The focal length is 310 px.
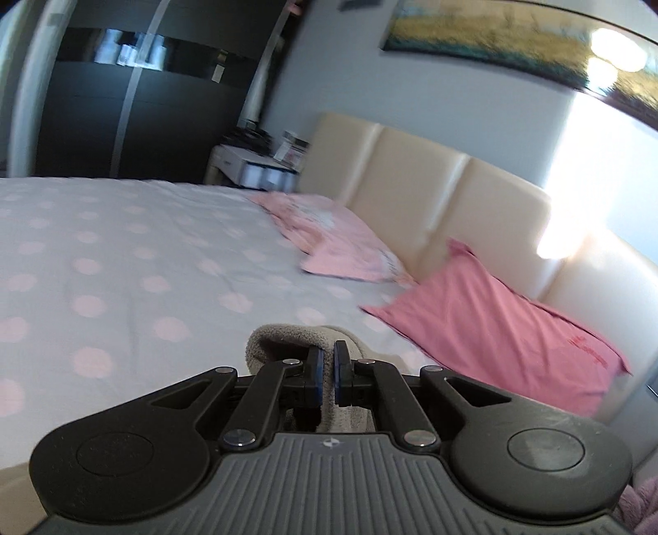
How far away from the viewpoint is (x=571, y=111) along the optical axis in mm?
715

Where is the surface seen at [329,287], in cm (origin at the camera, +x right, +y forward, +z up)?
(-1.3, 90.3, -4.9)

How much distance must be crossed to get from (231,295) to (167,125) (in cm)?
179.4

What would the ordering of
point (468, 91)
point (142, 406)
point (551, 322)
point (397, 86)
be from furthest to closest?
point (397, 86)
point (468, 91)
point (551, 322)
point (142, 406)

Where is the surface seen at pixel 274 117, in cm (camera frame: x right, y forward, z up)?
(-45.6, 210.0, 117.1)

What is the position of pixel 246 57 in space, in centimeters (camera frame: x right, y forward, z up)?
(-65.6, 182.0, 160.6)

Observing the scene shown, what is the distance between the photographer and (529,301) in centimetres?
78.7

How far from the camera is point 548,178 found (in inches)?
32.40

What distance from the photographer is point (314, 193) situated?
1585mm

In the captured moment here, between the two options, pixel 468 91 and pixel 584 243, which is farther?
pixel 468 91

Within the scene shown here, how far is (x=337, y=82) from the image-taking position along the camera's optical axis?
1604 mm

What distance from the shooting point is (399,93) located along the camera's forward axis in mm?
1277

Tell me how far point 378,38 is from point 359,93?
0.38m

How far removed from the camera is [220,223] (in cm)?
101.9

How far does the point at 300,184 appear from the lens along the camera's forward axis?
1677mm

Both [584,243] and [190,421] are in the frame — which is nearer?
[190,421]

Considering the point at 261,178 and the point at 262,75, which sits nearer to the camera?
the point at 261,178

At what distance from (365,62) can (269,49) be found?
3.251ft

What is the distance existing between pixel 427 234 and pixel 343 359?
3.546 feet

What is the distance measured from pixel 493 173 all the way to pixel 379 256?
0.52 m

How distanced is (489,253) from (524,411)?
1.00 meters

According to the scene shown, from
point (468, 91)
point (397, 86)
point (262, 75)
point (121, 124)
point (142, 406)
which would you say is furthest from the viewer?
point (262, 75)

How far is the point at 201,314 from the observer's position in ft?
1.91
